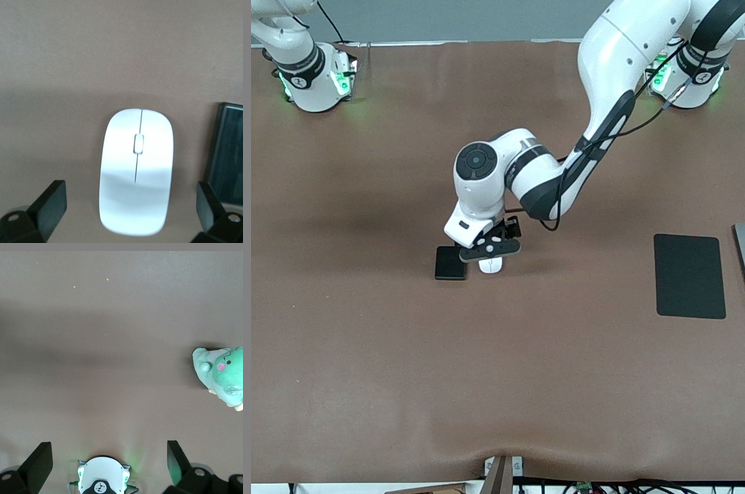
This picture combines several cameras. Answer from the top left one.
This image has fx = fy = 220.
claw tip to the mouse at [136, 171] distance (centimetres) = 2.0
